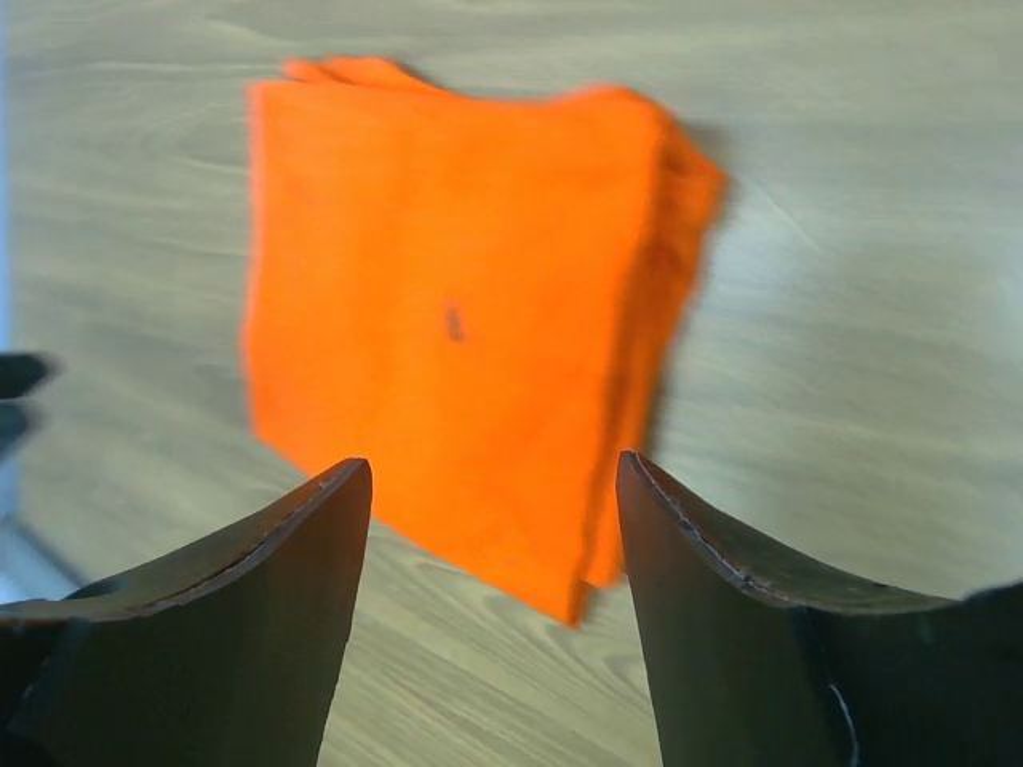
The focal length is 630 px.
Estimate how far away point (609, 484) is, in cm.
24.5
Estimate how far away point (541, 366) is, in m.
0.248
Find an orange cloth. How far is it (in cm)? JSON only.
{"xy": [473, 267], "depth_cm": 26.5}
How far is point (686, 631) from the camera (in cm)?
9.0
